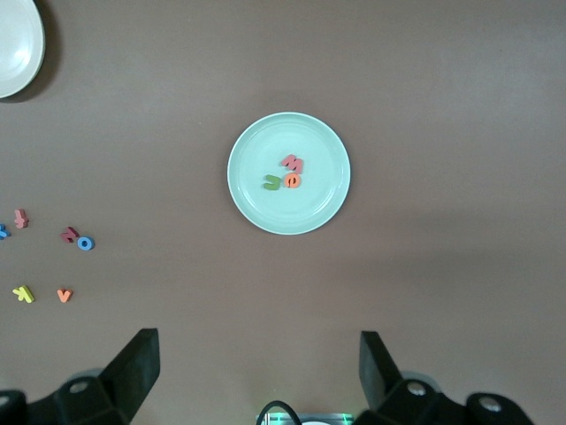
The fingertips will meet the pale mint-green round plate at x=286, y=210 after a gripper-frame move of 2 cm right, 2 cm up and 43 cm forward.
